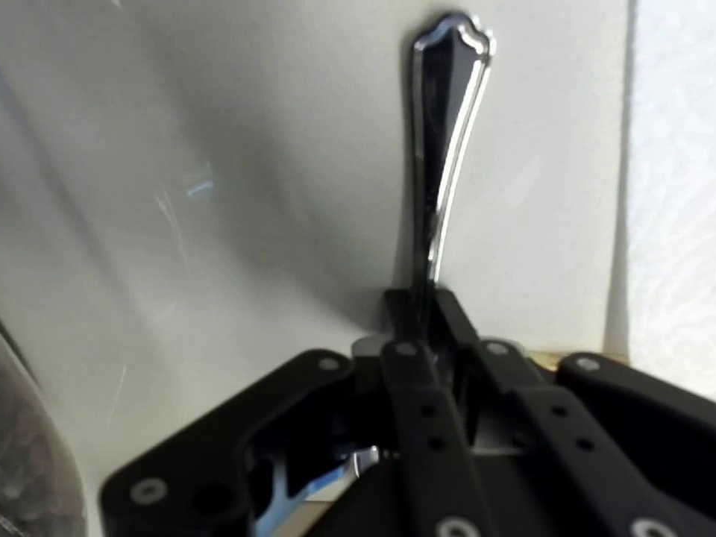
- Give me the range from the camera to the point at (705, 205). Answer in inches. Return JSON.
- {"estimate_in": 6.2}
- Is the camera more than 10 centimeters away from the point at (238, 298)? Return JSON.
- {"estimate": true}
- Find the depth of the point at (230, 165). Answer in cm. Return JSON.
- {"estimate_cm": 14.6}
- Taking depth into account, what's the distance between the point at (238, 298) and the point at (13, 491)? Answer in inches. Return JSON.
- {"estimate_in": 3.1}
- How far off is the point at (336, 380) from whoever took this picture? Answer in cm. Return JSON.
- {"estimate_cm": 11.4}
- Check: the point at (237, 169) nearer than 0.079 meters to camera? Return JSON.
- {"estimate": false}
